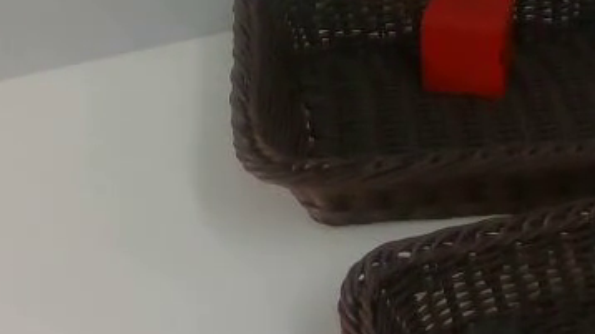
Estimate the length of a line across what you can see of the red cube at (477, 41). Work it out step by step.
Actual size ≈ 5.3 cm
Opposite edges: (422, 37), (511, 44)
Apparent size = sqrt((511 - 422)^2 + (44 - 37)^2) = 89 px
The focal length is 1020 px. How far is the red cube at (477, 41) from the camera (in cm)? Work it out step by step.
Depth = focal length * actual size / apparent size = 1020 * 5.3 / 89 = 60.7 cm
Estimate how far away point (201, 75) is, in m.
0.66
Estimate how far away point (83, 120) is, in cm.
62.9
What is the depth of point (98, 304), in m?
0.53
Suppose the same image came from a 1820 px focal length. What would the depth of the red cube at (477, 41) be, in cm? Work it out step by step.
Depth = focal length * actual size / apparent size = 1820 * 5.3 / 89 = 108.4 cm
